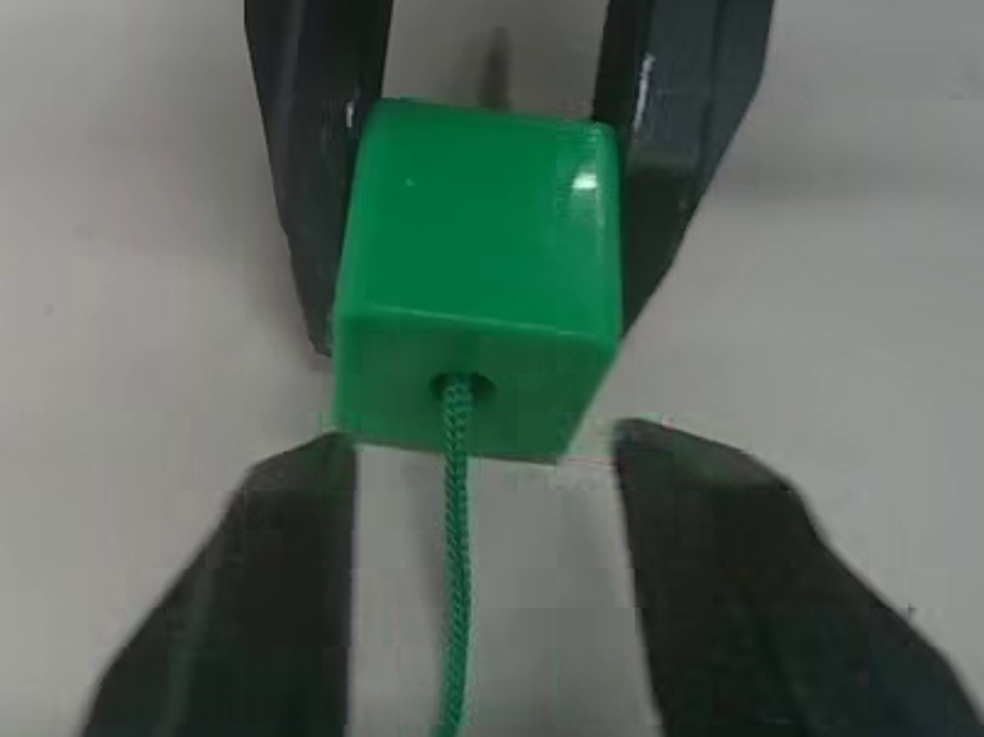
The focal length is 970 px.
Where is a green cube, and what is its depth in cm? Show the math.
Location: (479, 281)
Edges: (340, 267), (622, 299)
Size in the image = √((622 - 340)² + (299 - 267)²) = 284 px
Actual size ≈ 2.8 cm
Depth = focal length × actual size / size in the image = 970 × 2.8 / 284 = 9.6 cm
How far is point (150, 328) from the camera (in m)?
0.122
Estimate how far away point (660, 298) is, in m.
0.126
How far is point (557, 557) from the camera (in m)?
0.108
